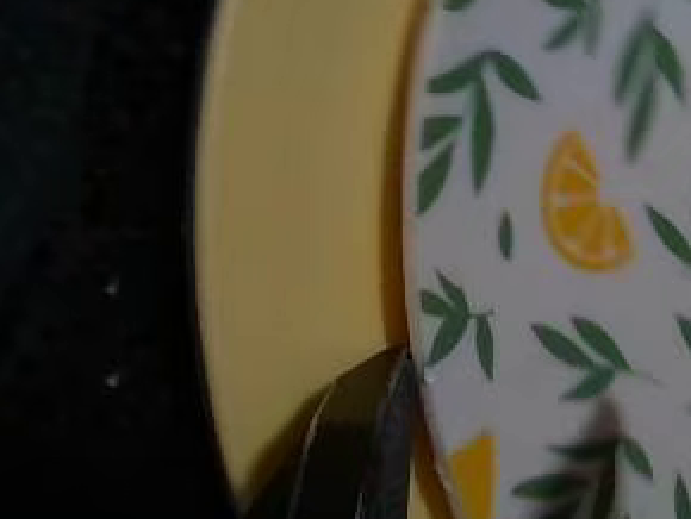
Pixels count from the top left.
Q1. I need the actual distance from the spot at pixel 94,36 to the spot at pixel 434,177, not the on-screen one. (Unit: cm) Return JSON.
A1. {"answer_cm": 4.0}

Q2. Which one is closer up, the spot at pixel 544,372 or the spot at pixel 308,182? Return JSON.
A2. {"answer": "spot at pixel 308,182"}

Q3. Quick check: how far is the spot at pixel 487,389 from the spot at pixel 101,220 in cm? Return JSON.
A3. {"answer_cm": 4.8}

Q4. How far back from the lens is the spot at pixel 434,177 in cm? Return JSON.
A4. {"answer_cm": 11.2}

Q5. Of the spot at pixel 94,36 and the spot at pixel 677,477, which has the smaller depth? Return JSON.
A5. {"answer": "spot at pixel 94,36"}

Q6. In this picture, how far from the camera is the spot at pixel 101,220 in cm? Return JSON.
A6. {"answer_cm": 11.2}

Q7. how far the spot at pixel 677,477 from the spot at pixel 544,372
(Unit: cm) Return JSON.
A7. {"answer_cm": 3.0}

